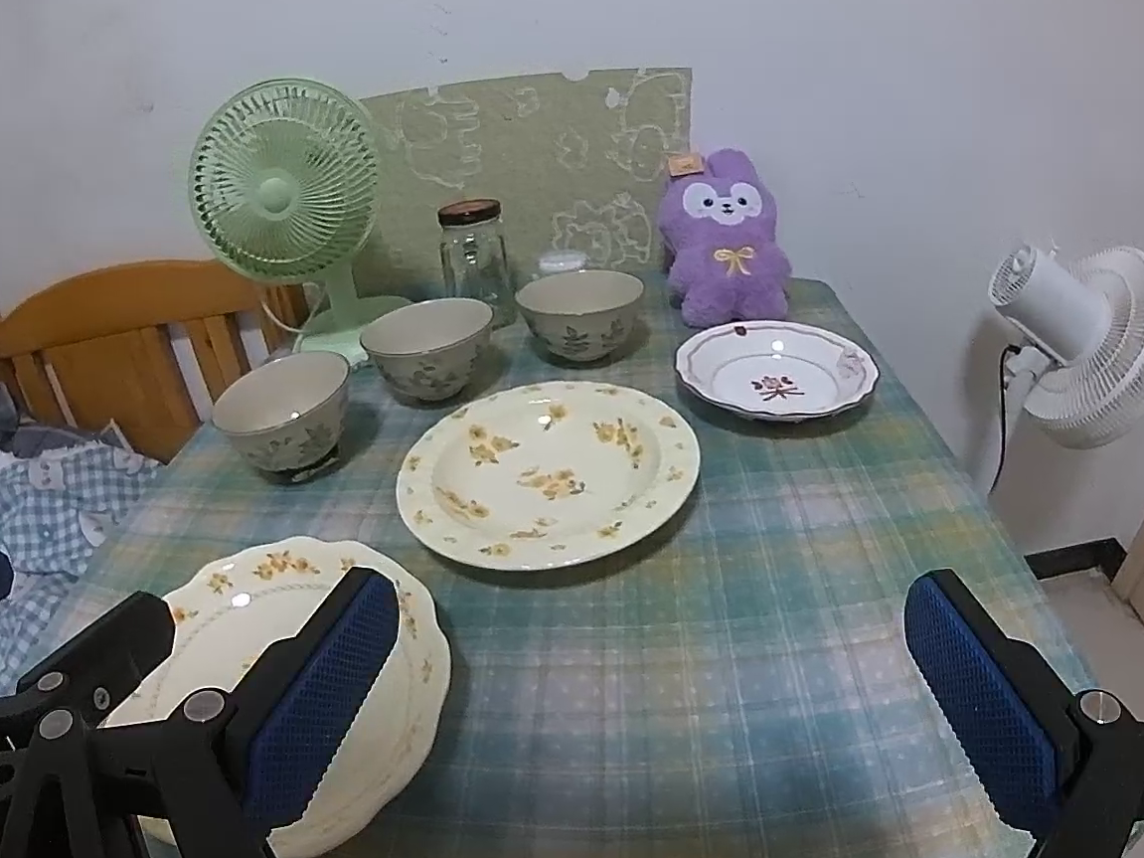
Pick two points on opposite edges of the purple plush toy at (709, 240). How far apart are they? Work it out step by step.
Real size ≈ 12.1 cm
Endpoints: (671, 247), (775, 229)
Size in pixels = √((775 − 671)² + (247 − 229)²) = 106 px
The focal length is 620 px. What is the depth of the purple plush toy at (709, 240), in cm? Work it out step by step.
Distance from the camera = focal length × real size / size in pixels = 620 × 12.1 / 106 = 70.8 cm
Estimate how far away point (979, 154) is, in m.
0.71
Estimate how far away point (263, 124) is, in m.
0.46
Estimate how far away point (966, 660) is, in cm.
8.1
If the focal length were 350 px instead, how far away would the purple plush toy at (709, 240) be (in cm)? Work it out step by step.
Distance from the camera = focal length × real size / size in pixels = 350 × 12.1 / 106 = 40.0 cm
